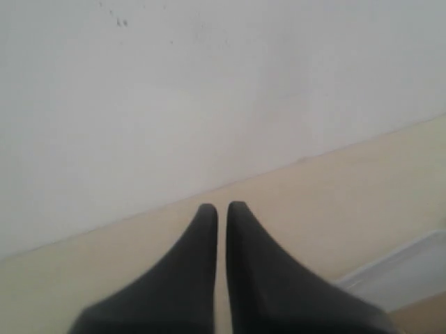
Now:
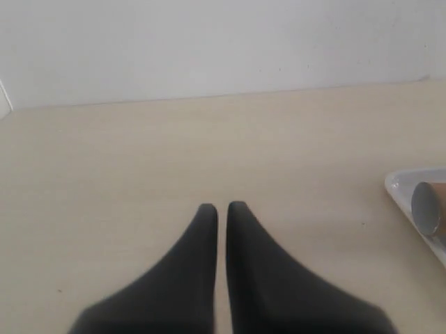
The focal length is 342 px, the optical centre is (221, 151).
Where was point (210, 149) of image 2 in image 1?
hidden
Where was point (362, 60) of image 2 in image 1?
[245, 159]
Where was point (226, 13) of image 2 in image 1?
[103, 146]
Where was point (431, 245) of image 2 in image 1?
out of view
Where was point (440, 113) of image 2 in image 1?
[324, 203]
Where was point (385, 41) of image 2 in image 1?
[260, 140]
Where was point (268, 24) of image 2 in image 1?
[150, 147]
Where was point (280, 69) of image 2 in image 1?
[172, 183]
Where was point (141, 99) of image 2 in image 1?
[18, 254]
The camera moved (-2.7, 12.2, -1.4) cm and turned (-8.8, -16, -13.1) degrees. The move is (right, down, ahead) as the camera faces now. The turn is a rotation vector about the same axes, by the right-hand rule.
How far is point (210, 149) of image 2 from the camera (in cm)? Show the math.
Same point in image 1: hidden, so can't triangulate
Estimated depth ≈ 52.7 cm
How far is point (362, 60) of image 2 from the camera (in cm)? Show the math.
Same point in image 1: (245, 159)
Lens distortion: small
With the camera's turn undone = (245, 159) rotated by (8.8, 16, 13.1) degrees = (349, 122)
Shift in y = 122 - 60 = 62 px
Pixels from centre = 122 - 151 = -29 px
Depth = (focal length · move down - pixels from centre · move ahead) / shift = (342 · 12.2 - (-29) · (-1.4)) / 62 = (4172.4 - 40.6) / 62 = 4131.8 / 62 = 66.6 cm
